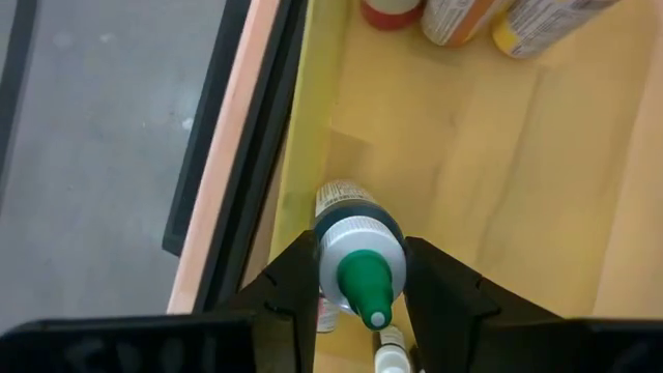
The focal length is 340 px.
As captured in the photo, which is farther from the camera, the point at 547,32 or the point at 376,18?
the point at 376,18

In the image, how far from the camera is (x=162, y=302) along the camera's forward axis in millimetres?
1136

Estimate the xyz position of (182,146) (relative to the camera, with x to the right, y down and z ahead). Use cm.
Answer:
(-49.2, -14.1, 108.5)

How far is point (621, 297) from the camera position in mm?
189

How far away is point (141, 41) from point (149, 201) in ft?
1.71

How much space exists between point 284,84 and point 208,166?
0.224 ft

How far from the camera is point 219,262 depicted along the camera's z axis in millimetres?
194

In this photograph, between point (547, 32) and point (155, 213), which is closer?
point (547, 32)

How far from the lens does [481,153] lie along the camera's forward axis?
191mm

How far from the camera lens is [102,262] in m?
1.15

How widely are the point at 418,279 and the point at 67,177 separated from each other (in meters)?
1.41

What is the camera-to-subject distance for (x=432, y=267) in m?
0.08

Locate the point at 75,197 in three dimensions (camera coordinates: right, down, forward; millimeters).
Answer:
(-893, 26, 1143)

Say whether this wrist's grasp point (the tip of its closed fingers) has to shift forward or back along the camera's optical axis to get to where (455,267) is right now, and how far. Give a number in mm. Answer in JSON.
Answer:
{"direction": "back", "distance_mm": 29}

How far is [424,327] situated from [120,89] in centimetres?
130.0

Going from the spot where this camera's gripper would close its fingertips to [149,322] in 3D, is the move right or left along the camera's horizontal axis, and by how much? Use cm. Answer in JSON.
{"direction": "left", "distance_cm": 2.9}

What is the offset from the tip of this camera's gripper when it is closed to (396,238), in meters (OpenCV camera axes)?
(0.010, -0.003, -0.003)

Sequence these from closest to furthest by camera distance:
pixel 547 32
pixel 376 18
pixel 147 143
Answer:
1. pixel 547 32
2. pixel 376 18
3. pixel 147 143

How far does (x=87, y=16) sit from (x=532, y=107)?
1.40 meters

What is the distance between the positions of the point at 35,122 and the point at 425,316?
1507 millimetres

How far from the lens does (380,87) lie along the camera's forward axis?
0.19 m

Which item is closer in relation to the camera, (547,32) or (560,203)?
(547,32)

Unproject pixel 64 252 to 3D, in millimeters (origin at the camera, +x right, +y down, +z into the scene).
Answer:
(-945, 219, 1162)

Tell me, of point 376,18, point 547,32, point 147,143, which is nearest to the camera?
point 547,32

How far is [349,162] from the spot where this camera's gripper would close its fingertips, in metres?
0.10

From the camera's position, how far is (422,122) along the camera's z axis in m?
0.19

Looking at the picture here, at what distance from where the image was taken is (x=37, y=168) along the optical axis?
45.25 inches
